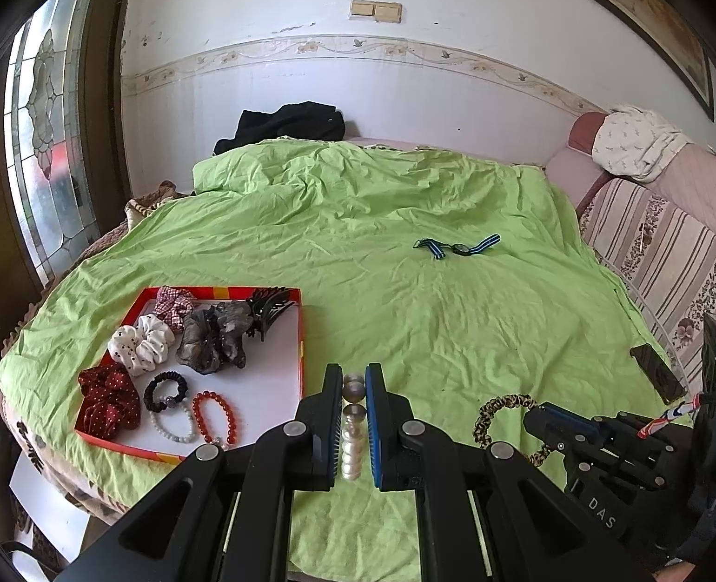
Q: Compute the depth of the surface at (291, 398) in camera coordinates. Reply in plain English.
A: 28.6 cm or so.
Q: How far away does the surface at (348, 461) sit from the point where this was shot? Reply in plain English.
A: About 12.0 cm from the camera.
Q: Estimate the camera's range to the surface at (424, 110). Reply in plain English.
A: It's about 82.7 cm away.
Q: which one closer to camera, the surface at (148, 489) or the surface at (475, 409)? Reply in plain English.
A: It's the surface at (148, 489).
